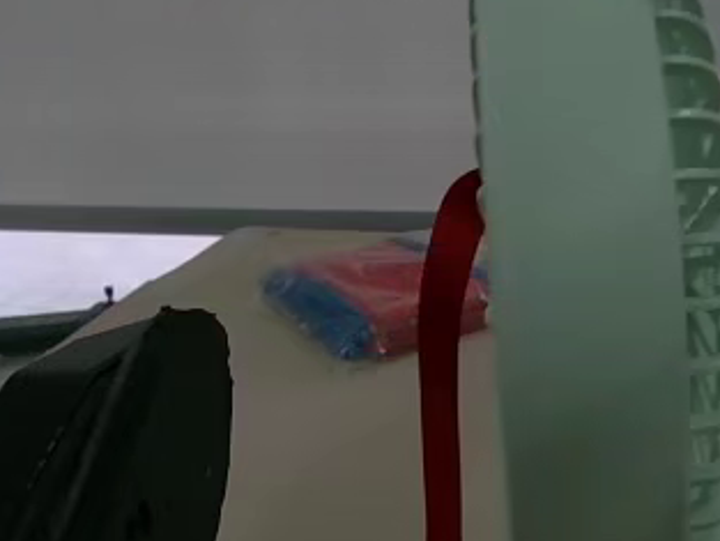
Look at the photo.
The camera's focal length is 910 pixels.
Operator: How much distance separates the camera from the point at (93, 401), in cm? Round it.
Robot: Roughly 7 cm
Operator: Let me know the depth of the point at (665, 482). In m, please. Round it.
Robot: Roughly 0.10 m
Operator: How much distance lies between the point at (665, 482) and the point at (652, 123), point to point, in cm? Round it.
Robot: Roughly 4 cm
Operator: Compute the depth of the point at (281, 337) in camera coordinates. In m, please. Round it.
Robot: Roughly 0.56 m
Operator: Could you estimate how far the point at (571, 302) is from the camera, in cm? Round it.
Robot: Roughly 10 cm
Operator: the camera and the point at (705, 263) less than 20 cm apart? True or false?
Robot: True
